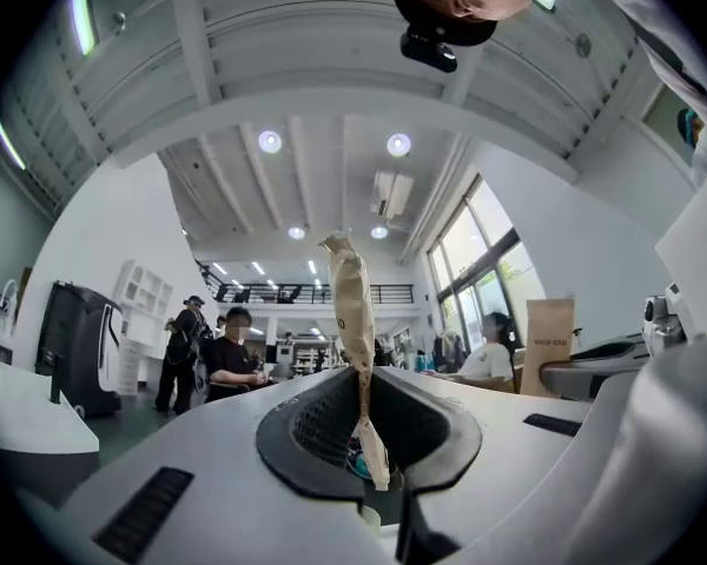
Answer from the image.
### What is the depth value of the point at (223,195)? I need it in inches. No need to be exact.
198 inches.

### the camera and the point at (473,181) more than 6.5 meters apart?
No.

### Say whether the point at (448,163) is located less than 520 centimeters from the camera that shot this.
Yes.

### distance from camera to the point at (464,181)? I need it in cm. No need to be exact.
340 centimeters.

